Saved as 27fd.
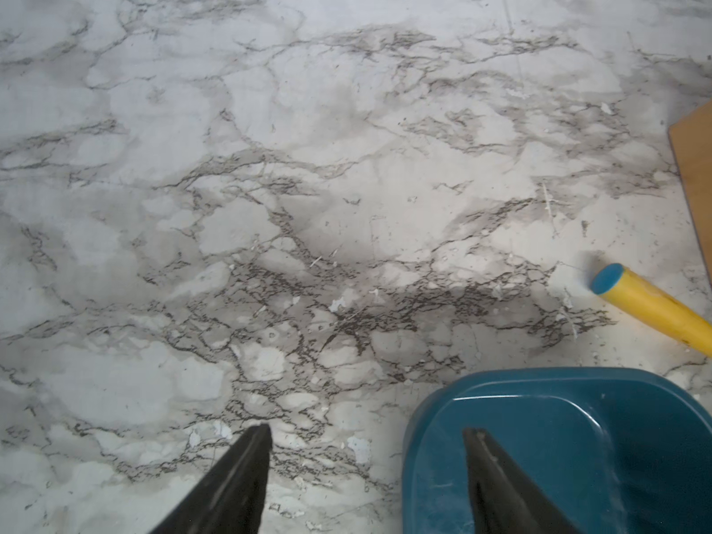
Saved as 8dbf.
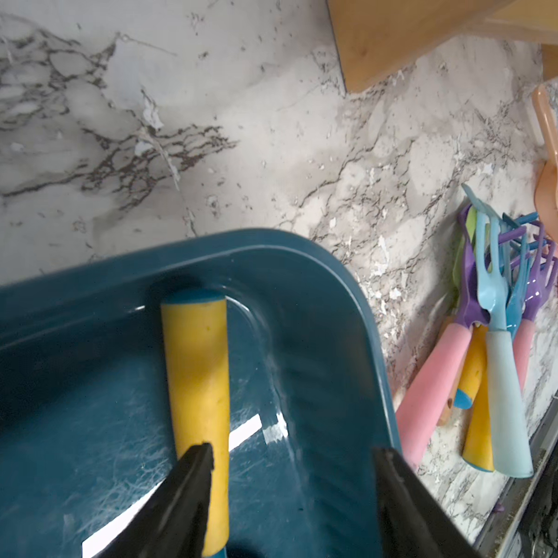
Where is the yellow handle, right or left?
left
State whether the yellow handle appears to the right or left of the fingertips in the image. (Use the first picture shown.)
right
